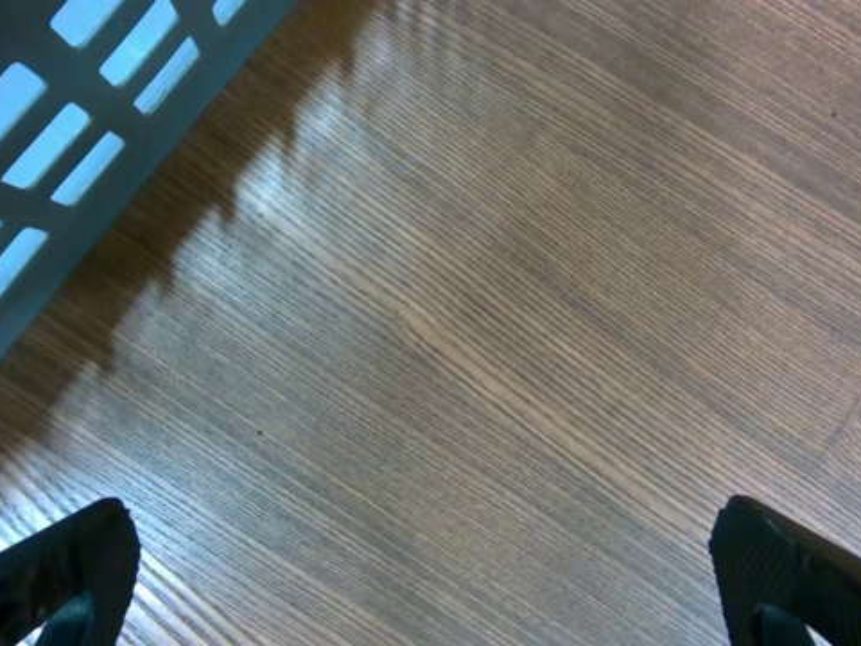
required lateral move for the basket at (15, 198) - left
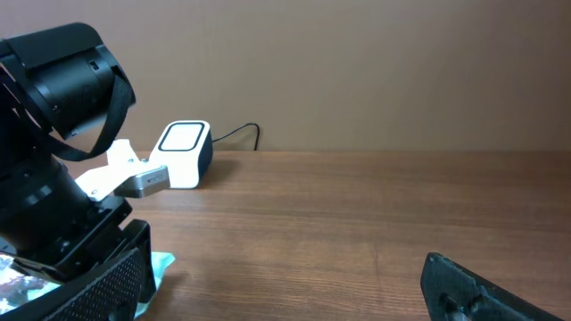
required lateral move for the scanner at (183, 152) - left
